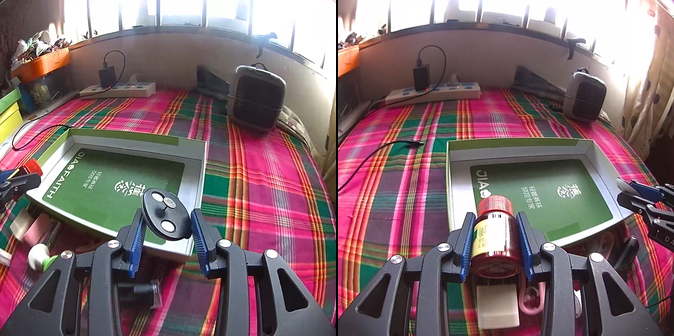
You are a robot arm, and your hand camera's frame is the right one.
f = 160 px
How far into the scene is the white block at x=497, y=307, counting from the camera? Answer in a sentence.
By my estimate, the white block at x=497, y=307 is 88 millimeters from the camera.
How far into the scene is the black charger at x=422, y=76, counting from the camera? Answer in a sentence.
By my estimate, the black charger at x=422, y=76 is 310 millimeters from the camera.
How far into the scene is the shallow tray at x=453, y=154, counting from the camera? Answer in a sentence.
By my estimate, the shallow tray at x=453, y=154 is 201 millimeters from the camera.
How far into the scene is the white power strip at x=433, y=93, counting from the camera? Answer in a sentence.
By my estimate, the white power strip at x=433, y=93 is 333 millimeters from the camera.
